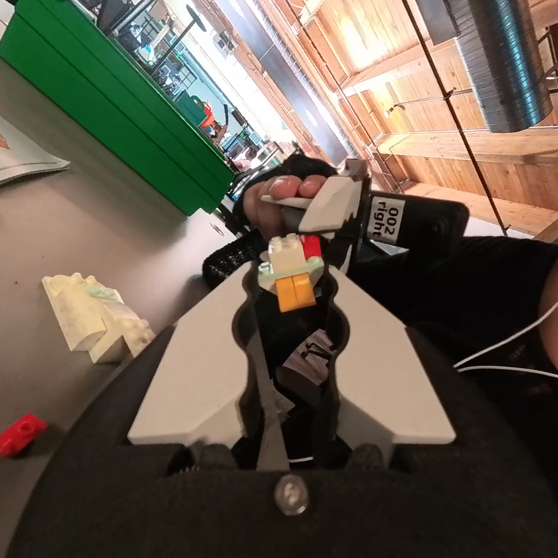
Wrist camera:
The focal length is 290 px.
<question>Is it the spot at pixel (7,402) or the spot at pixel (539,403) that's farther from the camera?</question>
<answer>the spot at pixel (539,403)</answer>
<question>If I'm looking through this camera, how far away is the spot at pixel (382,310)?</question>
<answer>99mm</answer>
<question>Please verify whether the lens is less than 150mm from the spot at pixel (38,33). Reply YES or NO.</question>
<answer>NO</answer>
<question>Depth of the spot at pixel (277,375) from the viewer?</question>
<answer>556mm</answer>
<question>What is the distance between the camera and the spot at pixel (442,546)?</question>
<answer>41mm</answer>
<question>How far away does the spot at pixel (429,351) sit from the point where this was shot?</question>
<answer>81mm</answer>
